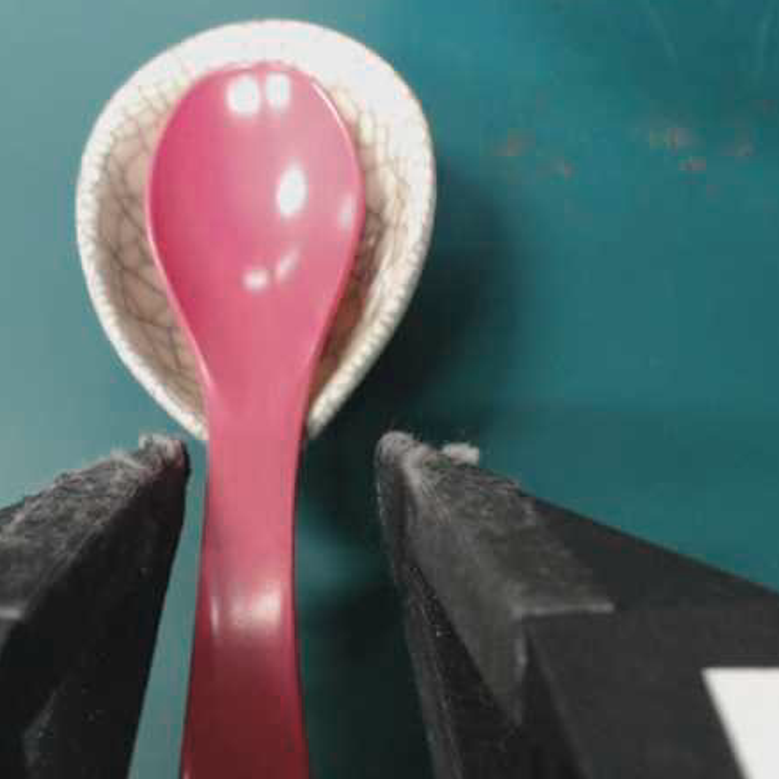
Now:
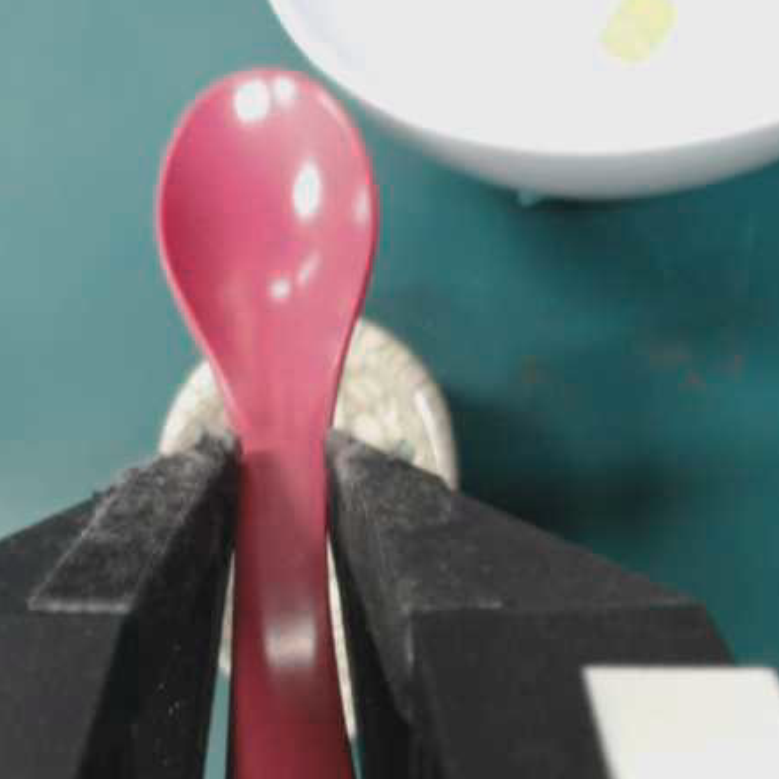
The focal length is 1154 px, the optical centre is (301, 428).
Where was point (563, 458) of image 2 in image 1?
[551, 233]
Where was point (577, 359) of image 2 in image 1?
[572, 135]
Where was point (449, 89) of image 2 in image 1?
out of view
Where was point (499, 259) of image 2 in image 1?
[490, 34]
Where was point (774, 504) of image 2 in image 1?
out of view
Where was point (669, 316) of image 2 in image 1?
[676, 99]
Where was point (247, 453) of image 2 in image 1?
moved
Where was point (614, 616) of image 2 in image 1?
on the gripper
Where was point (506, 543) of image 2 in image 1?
on the gripper
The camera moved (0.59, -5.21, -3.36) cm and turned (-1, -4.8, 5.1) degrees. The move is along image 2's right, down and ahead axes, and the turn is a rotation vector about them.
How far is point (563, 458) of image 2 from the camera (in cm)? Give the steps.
Same point in image 1: (551, 233)
Lens distortion: small
Without the rotation = (551, 233) rotated by (1, 4.8, -5.1) degrees = (635, 181)
Parallax in y = 181 - 458 = -277 px
Pixels from centre = 181 - 428 = -247 px
Depth = (focal length * move down - pixels from centre * move ahead) / parallax = (1154 * (-5.21) - (-247) * (-3.36)) / (-277) = (-6012.34 - 829.92) / (-277) = -6842.26 / (-277) = 24.7 cm
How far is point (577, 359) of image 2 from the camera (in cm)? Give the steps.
Same point in image 1: (572, 135)
Lens distortion: small
Without the rotation = (572, 135) rotated by (1, 4.8, -5.1) degrees = (649, 79)
Parallax in y = 79 - 359 = -280 px
Pixels from centre = 79 - 428 = -349 px
Depth = (focal length * move down - pixels from centre * move ahead) / parallax = (1154 * (-5.21) - (-349) * (-3.36)) / (-280) = (-6012.34 - 1172.64) / (-280) = -7184.98 / (-280) = 25.7 cm
